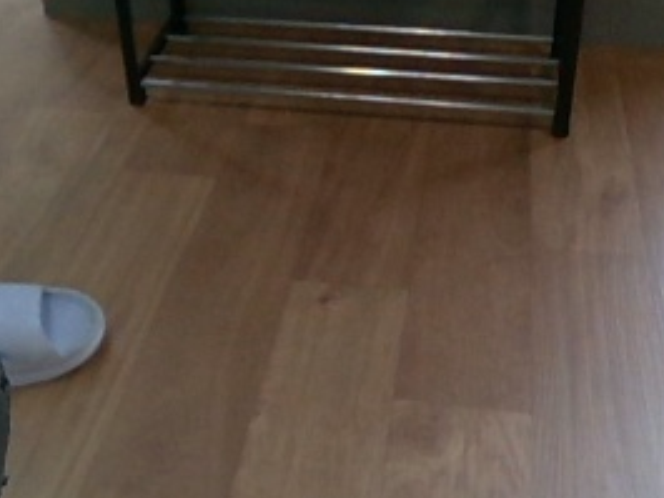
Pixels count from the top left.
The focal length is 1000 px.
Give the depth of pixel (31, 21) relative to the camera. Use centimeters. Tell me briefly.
That's 134.2 cm.

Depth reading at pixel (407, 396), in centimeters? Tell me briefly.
Its depth is about 78.5 cm.

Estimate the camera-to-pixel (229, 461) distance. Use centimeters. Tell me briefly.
74.2 cm or so.

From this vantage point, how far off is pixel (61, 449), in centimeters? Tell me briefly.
Depth: 75.4 cm.

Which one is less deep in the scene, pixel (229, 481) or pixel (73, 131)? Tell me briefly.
Pixel (229, 481) is in front.

